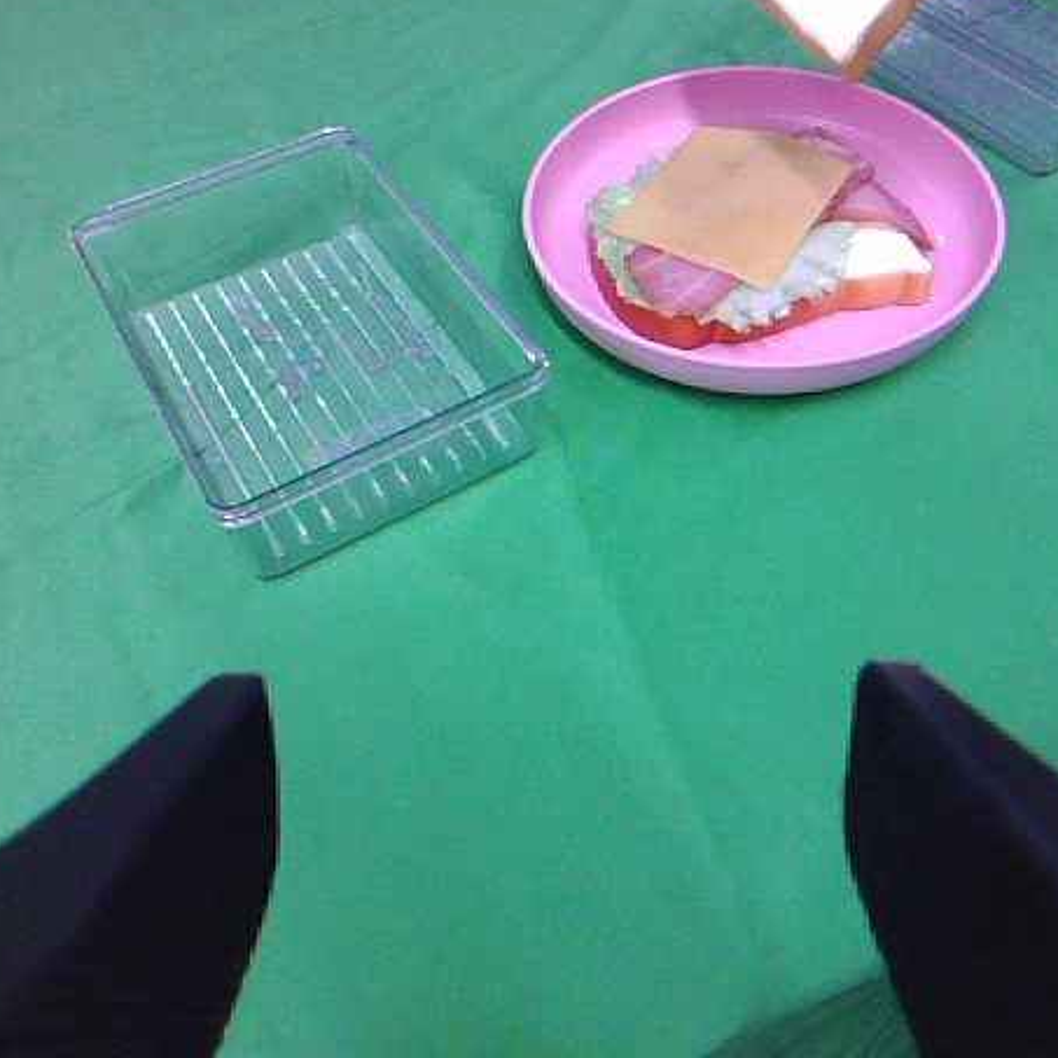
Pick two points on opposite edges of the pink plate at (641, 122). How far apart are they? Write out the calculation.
True size ≈ 20.7 cm
Edges: (526, 230), (1005, 230)
Size in the image = 1005 − 526 = 479 px
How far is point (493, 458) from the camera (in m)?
0.454
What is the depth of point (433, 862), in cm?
36.0
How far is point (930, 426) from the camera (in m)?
0.466
